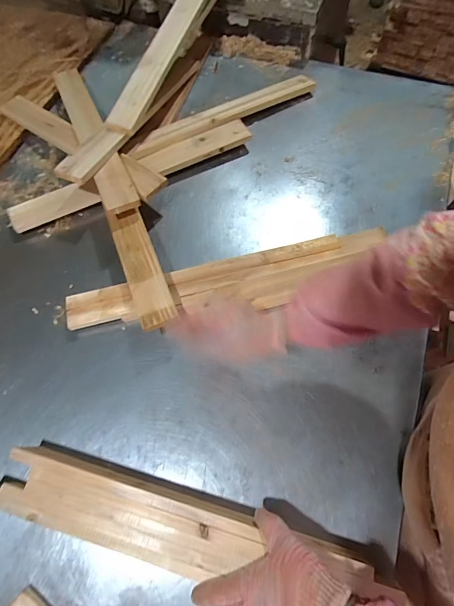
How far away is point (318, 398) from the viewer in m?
0.555

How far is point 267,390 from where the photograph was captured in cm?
55.8

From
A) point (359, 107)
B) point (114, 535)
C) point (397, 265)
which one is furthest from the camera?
point (359, 107)

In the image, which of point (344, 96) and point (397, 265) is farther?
point (344, 96)

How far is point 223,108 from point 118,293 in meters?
0.497

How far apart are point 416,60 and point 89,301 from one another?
1783 mm

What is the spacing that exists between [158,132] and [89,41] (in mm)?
428

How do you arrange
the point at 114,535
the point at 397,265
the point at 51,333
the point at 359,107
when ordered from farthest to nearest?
the point at 359,107 > the point at 51,333 > the point at 114,535 > the point at 397,265

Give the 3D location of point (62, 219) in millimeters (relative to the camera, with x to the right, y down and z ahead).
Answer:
(-328, -166, 677)

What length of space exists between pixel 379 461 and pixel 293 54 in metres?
0.935

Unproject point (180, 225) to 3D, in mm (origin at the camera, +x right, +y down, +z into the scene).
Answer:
(-93, -155, 679)

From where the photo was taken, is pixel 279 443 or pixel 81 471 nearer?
pixel 81 471

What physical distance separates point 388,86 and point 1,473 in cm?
107.9

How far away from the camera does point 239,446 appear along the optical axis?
52.5 cm

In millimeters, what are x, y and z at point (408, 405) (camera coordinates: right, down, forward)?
(291, 165, 547)

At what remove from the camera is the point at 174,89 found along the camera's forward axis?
0.821m

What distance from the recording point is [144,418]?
1.780 ft

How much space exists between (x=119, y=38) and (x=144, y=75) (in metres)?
0.344

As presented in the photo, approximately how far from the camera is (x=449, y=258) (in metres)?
0.310

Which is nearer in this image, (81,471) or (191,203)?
(81,471)

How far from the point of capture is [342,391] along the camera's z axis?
559 mm

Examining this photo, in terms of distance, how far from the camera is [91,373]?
1.870ft

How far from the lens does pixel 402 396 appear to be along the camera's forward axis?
55.2 centimetres
